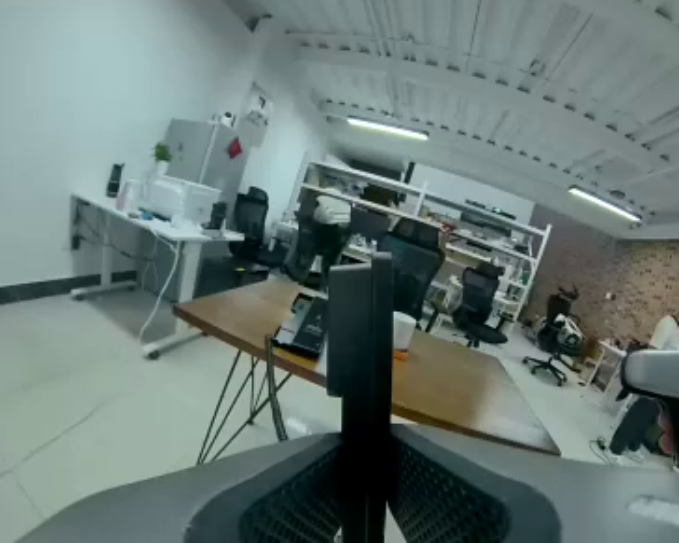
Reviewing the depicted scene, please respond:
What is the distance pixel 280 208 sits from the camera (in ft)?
12.73

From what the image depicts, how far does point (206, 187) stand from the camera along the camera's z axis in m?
1.52

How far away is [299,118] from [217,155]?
199.1cm

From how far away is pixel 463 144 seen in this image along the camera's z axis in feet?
11.79

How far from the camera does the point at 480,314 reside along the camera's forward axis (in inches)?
105.65

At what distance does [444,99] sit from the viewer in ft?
9.34

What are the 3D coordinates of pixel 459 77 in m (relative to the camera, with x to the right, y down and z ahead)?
(1.130, -1.868, 2.254)

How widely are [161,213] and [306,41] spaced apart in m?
2.52

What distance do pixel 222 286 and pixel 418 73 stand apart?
2.62 m

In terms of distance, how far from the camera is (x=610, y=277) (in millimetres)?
3284

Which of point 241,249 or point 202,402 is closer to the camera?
point 202,402

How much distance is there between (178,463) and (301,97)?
151.83 inches

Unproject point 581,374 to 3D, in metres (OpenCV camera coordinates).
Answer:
(3.436, 1.465, 3.100)

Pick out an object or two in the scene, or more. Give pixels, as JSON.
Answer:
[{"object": "slim black handset", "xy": [359, 411]}]

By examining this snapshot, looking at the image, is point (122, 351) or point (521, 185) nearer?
point (122, 351)

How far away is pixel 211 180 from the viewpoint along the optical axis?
1988mm

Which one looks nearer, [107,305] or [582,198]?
[107,305]

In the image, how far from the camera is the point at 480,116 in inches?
113.53
